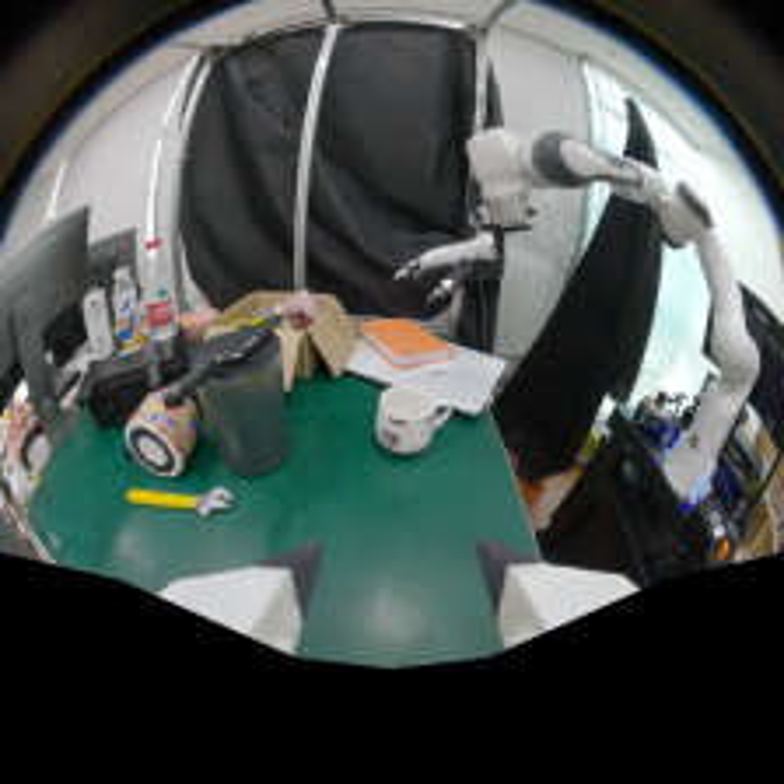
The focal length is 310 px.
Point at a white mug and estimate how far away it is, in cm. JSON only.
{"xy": [407, 421], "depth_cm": 43.8}
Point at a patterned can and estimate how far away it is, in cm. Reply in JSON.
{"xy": [162, 439], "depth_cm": 33.5}
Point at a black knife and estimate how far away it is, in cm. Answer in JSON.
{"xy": [215, 358], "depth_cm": 31.0}
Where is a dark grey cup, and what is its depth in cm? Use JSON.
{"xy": [246, 421], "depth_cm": 35.9}
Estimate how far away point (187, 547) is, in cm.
29.4
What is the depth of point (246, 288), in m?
0.94
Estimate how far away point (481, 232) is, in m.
0.47
